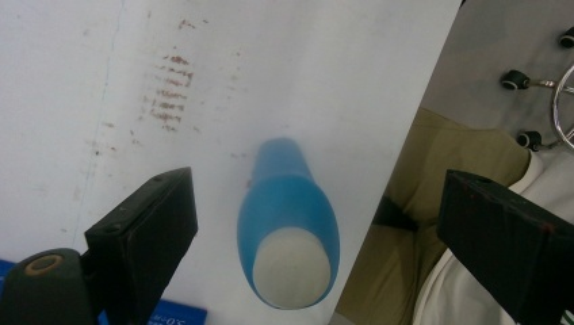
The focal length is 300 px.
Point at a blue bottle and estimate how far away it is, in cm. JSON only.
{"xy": [287, 230], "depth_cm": 12.5}
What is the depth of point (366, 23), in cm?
28.3
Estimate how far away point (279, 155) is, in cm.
25.4
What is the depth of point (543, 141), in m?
1.03
